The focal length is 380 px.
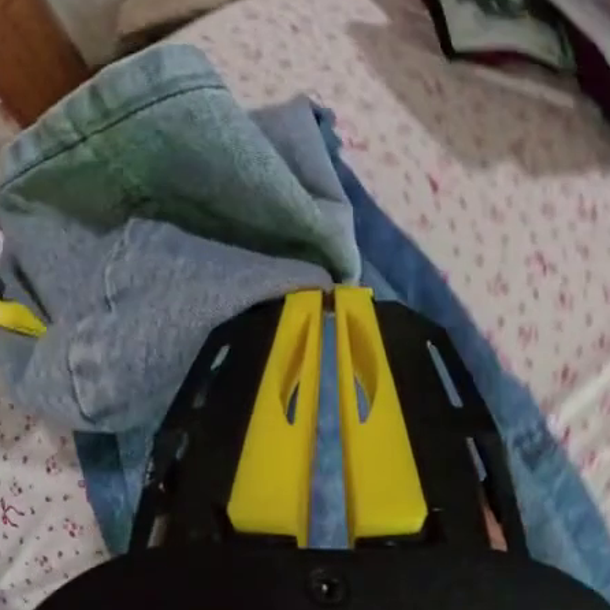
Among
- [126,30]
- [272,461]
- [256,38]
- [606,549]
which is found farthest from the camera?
[126,30]

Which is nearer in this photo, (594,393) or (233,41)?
(594,393)

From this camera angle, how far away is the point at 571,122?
371mm

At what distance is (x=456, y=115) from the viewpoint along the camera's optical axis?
388 mm

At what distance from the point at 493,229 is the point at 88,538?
473mm

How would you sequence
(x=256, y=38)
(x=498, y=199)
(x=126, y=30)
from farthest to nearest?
1. (x=126, y=30)
2. (x=256, y=38)
3. (x=498, y=199)

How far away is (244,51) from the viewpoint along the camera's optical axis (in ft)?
1.549

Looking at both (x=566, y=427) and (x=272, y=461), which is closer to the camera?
(x=272, y=461)

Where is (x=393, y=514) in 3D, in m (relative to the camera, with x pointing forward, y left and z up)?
(0.060, -0.015, -0.037)

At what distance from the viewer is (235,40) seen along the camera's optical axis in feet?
1.592

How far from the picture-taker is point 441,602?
4.2cm

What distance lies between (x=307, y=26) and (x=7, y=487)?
27.41 inches

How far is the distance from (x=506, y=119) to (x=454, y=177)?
122mm

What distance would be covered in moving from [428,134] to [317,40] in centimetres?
23.4

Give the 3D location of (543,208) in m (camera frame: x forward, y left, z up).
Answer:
(0.335, -0.241, 0.097)

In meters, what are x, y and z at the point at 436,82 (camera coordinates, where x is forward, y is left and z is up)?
(0.410, -0.161, 0.275)

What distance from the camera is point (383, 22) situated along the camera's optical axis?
468 mm

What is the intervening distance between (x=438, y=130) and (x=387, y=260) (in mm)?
193

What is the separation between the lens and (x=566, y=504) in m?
0.196

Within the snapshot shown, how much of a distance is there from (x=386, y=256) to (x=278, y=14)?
47.5cm

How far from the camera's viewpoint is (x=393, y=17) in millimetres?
471

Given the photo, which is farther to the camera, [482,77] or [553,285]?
[482,77]

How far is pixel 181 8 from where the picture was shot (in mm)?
1153
